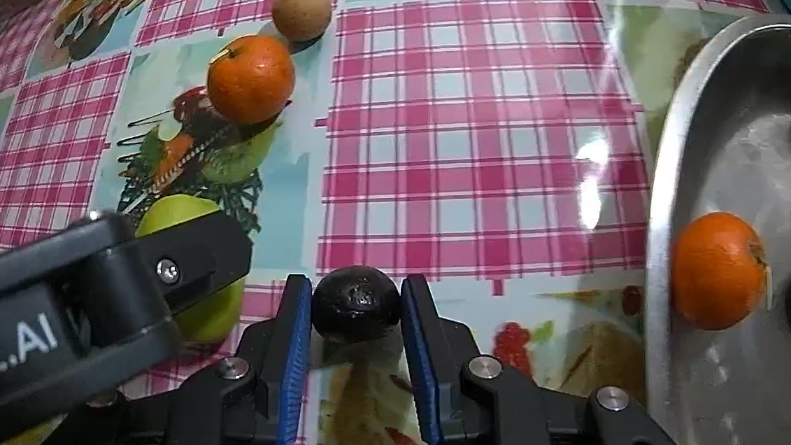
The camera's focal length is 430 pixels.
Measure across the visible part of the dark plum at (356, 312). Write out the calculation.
Physical span ≈ 2.2 cm
Edges: (356, 266), (356, 343)
Span in the image = 343 − 266 = 77 px
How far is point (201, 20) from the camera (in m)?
0.212
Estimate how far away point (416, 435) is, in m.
0.117
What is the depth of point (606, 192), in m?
0.132
